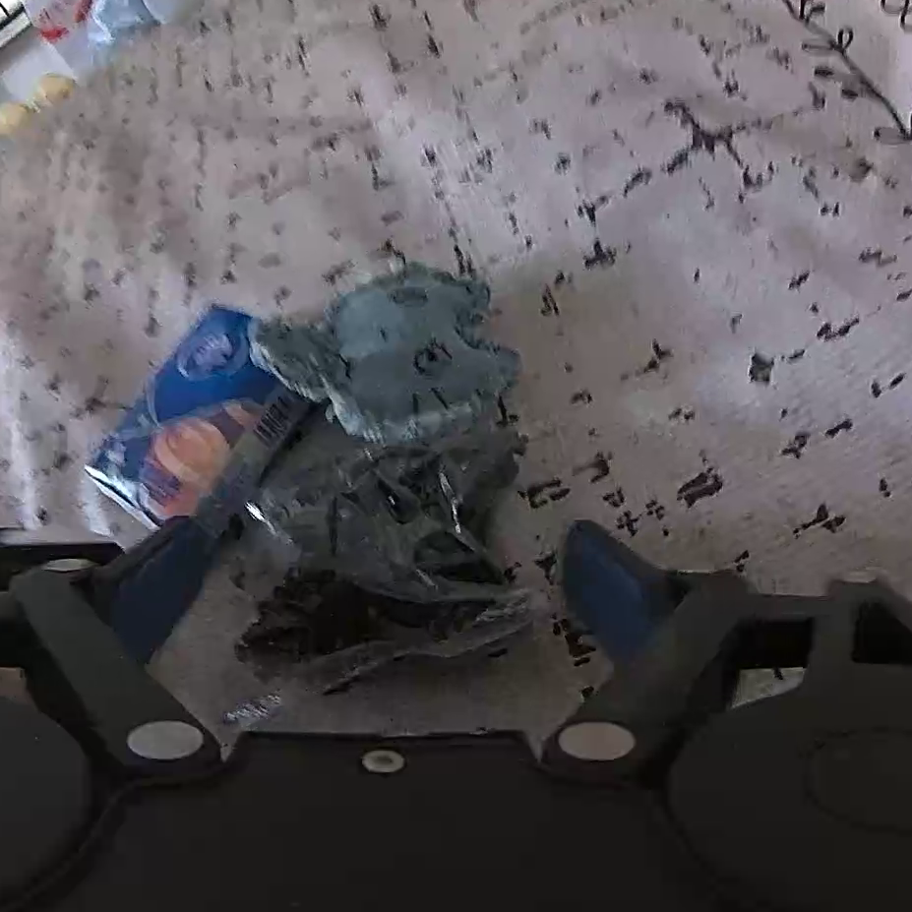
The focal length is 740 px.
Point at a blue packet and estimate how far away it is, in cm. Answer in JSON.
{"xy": [195, 443], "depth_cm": 20.2}
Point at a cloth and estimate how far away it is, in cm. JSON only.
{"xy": [802, 216], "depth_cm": 17.3}
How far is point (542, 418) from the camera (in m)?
0.186
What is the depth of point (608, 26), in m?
0.245
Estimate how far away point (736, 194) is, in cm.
18.8
